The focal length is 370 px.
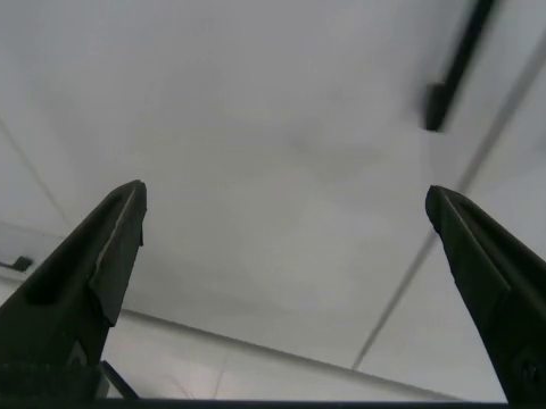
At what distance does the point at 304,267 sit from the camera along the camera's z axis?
0.384m

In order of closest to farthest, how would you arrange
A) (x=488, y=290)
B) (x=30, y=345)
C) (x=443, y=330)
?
(x=30, y=345) → (x=488, y=290) → (x=443, y=330)

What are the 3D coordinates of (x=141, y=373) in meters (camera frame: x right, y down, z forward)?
(-0.219, 0.282, 0.611)

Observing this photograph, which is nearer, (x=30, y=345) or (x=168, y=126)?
(x=30, y=345)

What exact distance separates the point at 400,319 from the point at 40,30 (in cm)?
42.6

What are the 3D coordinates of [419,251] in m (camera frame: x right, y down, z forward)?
(0.126, 0.041, 0.324)

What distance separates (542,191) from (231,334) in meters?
0.456

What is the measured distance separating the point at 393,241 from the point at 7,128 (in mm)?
373

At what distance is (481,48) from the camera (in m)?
0.199

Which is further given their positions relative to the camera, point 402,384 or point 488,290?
point 402,384

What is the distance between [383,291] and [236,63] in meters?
0.266

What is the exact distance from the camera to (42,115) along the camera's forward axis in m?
0.320

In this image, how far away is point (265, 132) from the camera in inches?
10.90

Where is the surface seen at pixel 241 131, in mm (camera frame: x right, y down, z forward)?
(-24, -56, 283)

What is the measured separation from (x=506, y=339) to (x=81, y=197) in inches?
16.63

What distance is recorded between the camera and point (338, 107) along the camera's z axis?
24.5 cm

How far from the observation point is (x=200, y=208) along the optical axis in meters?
0.365

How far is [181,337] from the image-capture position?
62.5cm

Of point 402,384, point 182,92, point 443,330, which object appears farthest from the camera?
point 402,384

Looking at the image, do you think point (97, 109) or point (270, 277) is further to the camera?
point (270, 277)

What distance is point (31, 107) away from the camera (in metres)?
0.316

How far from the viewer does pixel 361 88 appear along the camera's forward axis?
0.231 metres

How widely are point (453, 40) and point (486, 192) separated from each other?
0.115 m
